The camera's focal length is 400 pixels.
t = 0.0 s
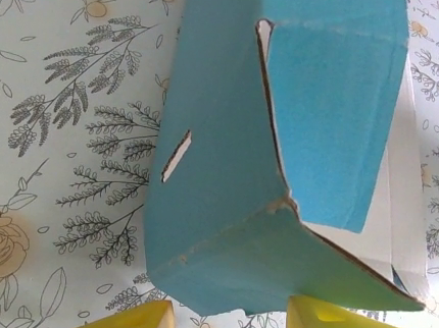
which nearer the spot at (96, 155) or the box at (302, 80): box at (302, 80)
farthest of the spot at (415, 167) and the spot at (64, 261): spot at (415, 167)
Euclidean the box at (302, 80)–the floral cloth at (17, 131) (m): 0.15
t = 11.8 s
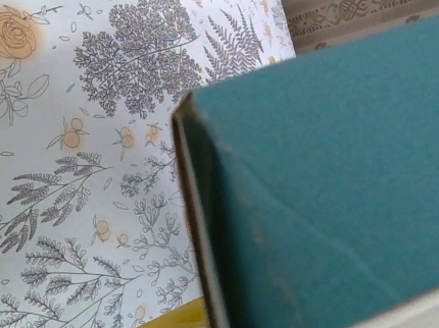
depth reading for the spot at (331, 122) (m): 0.05
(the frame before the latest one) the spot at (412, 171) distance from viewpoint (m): 0.27
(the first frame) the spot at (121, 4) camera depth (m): 0.24
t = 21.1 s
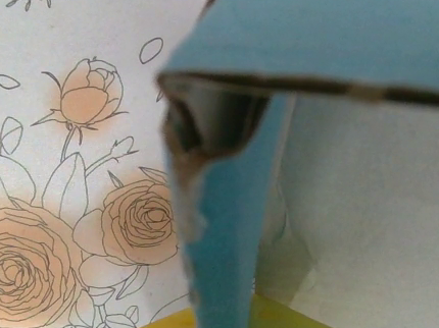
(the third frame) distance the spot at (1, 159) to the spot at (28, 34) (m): 0.04
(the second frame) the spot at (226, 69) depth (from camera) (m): 0.42
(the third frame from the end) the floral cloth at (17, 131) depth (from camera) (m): 0.18
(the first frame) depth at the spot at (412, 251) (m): 0.24
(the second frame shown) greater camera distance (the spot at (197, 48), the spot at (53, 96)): spot at (197, 48)
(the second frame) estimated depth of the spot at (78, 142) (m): 0.26
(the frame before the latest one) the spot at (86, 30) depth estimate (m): 0.27
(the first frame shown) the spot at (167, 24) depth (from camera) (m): 0.24
